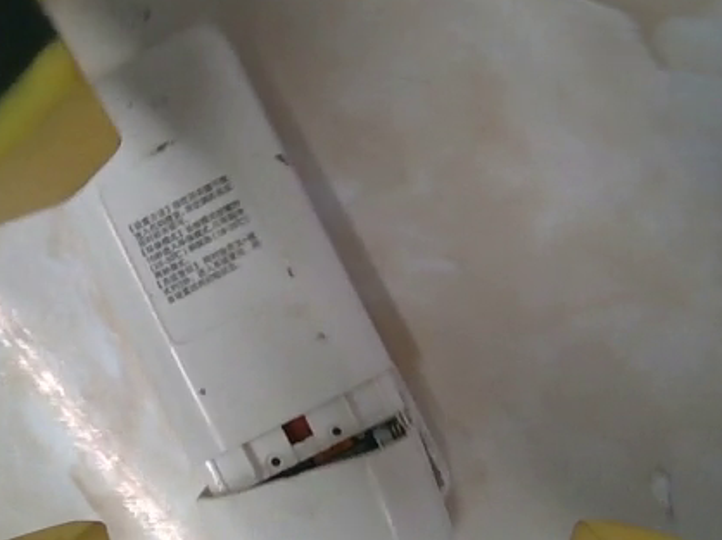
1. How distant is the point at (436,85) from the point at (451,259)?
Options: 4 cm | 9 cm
4 cm
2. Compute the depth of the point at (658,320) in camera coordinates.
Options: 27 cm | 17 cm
17 cm
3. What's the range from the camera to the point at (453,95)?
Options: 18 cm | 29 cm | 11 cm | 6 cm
18 cm
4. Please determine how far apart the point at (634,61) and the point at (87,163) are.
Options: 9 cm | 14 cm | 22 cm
14 cm
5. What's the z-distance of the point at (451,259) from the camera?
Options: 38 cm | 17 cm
17 cm
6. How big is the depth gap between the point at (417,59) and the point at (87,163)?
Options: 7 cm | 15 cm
7 cm
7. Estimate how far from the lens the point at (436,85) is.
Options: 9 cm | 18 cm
18 cm
